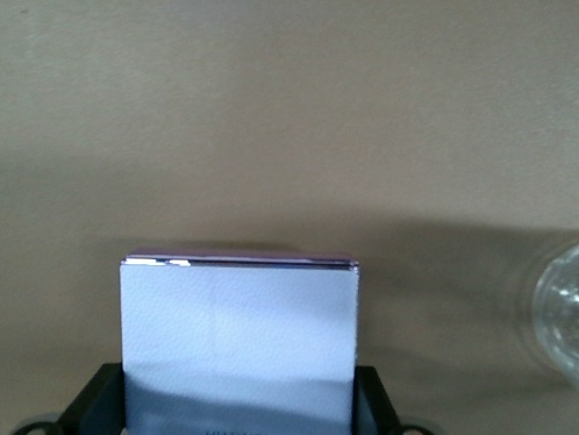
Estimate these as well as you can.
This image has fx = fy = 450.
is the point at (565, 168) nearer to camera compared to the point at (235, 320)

No

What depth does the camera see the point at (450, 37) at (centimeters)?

About 16.8 centimetres from the camera.

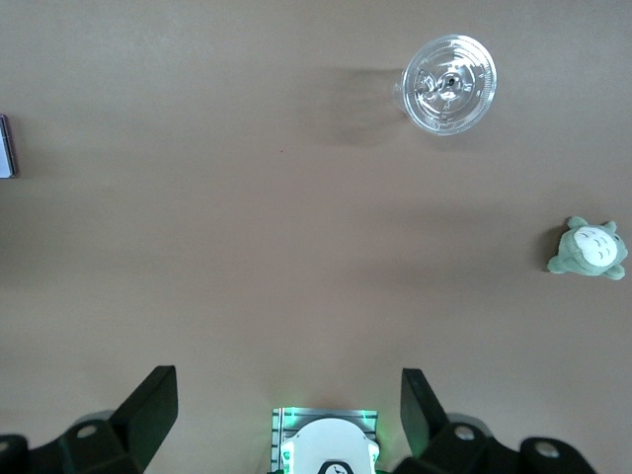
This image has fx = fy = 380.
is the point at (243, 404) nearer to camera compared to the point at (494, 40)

No

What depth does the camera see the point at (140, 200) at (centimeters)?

About 57.0 centimetres from the camera.

